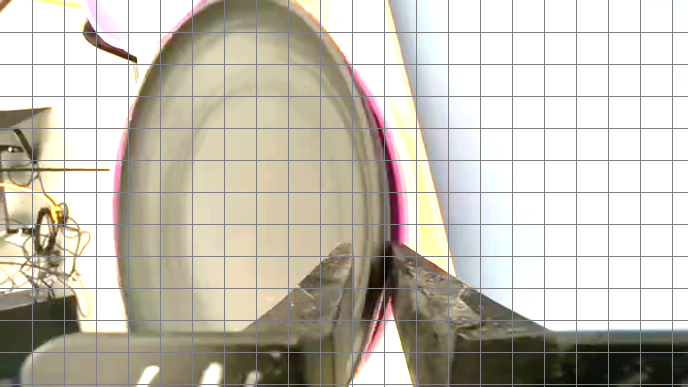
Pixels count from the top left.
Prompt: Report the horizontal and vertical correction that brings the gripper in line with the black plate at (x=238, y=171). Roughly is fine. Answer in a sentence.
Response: To aim the arm at the black plate at (x=238, y=171), jog it 0.07 m left and 0.01 m up.

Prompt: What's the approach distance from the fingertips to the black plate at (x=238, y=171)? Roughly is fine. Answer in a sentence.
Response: Ignoring sideways offset, the black plate at (x=238, y=171) is ahead of the fingertips along the approach axis by 0.08 m.

